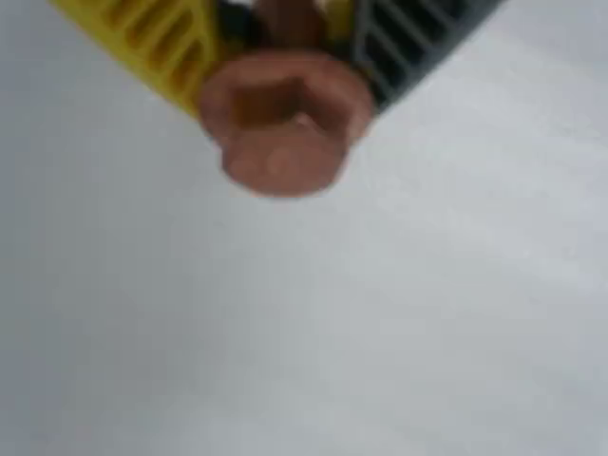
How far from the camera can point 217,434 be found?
20.3 centimetres

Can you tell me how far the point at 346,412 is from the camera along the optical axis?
20.7 centimetres

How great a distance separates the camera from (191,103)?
89mm

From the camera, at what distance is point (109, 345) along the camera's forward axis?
0.20 m

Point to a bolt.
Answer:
(280, 123)

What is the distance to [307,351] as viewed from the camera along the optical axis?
0.21m

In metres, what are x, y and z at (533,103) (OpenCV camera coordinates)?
(0.122, -0.061, 0.221)

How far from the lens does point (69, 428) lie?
0.652 feet

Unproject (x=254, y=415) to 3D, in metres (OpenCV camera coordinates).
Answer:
(-0.019, 0.091, 0.204)

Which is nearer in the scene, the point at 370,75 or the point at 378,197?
the point at 370,75

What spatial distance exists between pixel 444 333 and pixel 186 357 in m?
0.12

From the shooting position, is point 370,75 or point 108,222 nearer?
point 370,75

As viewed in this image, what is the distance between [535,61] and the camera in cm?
22.2

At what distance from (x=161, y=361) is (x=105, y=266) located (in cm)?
5.1

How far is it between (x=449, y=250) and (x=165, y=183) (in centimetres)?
14.2

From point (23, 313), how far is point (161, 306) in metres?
0.06

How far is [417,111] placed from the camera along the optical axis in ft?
0.71
